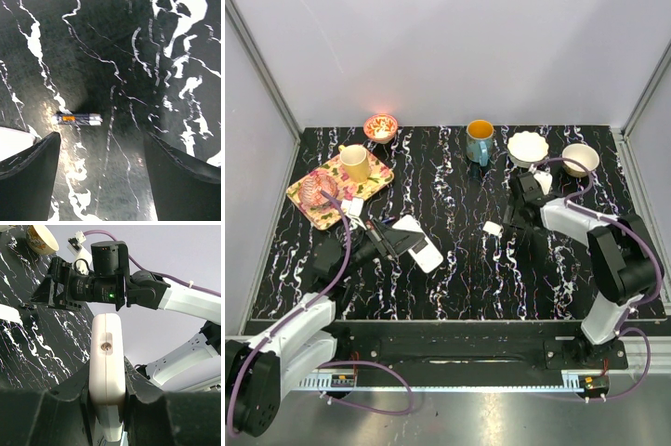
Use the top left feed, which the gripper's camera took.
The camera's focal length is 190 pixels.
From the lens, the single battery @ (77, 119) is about 16.4 cm away.
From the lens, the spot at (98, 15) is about 15.3 cm away.
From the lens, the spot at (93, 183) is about 18.9 cm away.
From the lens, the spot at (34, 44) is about 15.8 cm away.
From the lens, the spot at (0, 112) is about 17.2 cm away.
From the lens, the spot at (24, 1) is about 15.1 cm away.
